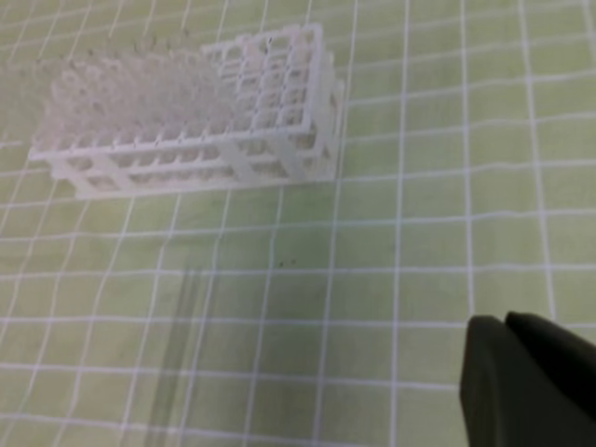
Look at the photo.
Input: Find the distance between the spot at pixel (387, 209) and the camera.
Options: 28.6 cm | 40.7 cm
Output: 40.7 cm
Input: Between the spot at pixel (237, 318) and the spot at pixel (445, 24), how far is it?
Options: 64.4 cm | 29.8 cm | 20.2 cm | 43.8 cm
Output: 29.8 cm
Input: distance camera the spot at pixel (450, 189)
Options: 39.9 cm | 19.2 cm | 9.2 cm
Output: 39.9 cm
Input: which one closer to camera, the spot at pixel (135, 222) or the spot at pixel (270, 278)?
Options: the spot at pixel (135, 222) | the spot at pixel (270, 278)
Output: the spot at pixel (270, 278)
Input: Find the distance between the spot at pixel (270, 278) and the spot at pixel (422, 366).
Options: 5.9 cm | 25.8 cm | 53.8 cm | 12.3 cm
Output: 12.3 cm
Input: I want to know how far the spot at pixel (237, 318) is from the camera.
Options: 40.2 cm | 19.7 cm | 82.0 cm
Output: 40.2 cm
